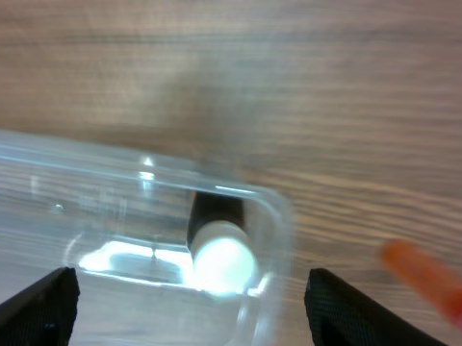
Could you estimate how far the container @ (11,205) is from the fingertips of the gripper (centimetres)? Digits only. -> 22.6
